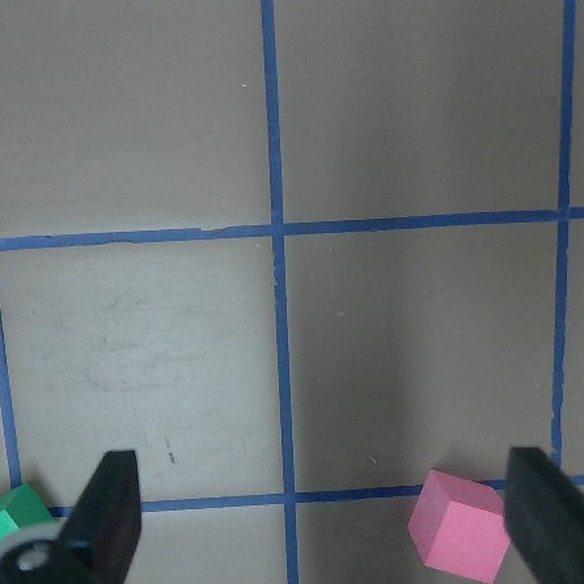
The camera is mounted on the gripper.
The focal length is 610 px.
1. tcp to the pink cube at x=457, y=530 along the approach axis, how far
29.7 cm ahead.
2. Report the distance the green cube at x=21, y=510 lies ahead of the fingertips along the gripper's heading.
30.8 cm along the approach axis.
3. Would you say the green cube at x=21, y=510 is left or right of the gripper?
Easy: left.
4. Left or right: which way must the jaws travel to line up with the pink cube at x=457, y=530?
Right, judging by the image.
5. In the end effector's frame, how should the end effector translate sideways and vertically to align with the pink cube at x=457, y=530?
The alignment correction needed for the pink cube at x=457, y=530 in gripper coordinates is 12.5 cm to the right and 20.0 cm down.
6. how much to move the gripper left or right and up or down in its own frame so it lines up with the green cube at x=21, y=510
Move 23.0 cm to the left and 19.3 cm down.
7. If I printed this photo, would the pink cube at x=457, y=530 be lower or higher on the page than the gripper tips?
In the photo, the pink cube at x=457, y=530 appears lower than the gripper tips.
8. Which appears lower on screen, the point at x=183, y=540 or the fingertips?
In the image, the point at x=183, y=540 appears lower than the fingertips.
